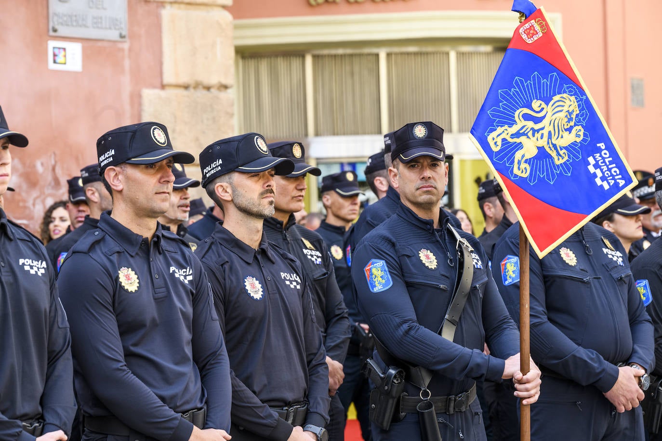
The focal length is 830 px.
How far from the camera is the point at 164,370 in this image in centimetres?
333

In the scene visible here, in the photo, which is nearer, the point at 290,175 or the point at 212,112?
the point at 290,175

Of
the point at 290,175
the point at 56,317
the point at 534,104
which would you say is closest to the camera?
the point at 56,317

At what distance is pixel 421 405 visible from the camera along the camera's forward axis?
3893mm

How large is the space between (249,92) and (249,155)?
6990 millimetres

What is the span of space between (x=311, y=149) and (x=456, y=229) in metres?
6.70

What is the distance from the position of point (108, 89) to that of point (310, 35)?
3.36 m

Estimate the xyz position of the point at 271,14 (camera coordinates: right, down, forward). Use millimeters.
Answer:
(-744, -2595, 10516)

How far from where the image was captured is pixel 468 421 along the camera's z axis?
13.1 feet

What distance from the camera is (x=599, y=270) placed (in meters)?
4.69

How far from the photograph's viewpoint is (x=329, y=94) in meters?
11.0

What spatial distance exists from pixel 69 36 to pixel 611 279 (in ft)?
17.9

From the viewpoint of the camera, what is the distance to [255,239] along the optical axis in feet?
13.4

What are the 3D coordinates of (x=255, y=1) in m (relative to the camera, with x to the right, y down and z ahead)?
(-0.95, -2.76, 10.48)

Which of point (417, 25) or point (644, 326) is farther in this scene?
point (417, 25)

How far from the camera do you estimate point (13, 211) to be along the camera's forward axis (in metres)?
7.55

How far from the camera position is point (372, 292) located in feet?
13.2

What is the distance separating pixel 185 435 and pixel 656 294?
337 cm

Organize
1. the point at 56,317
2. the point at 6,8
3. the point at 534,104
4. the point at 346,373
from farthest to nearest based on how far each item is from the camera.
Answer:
the point at 6,8, the point at 346,373, the point at 534,104, the point at 56,317

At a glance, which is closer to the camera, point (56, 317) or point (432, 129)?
point (56, 317)

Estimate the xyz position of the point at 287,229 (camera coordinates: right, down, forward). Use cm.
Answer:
(-26, 5, 506)

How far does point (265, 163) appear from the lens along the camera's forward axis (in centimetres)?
408

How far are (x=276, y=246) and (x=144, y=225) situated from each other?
2.98 ft
